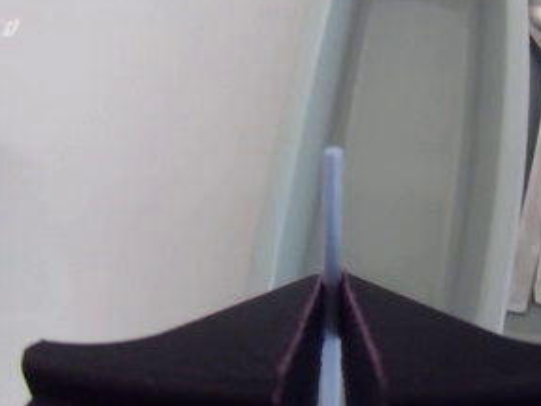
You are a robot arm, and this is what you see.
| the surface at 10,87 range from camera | 11 inches. |
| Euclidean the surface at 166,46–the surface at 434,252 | 8 inches. |
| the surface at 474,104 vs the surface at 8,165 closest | The surface at 474,104. |
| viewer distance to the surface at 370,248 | 8 inches. |
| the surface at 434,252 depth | 7 inches. |
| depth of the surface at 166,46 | 10 inches. |
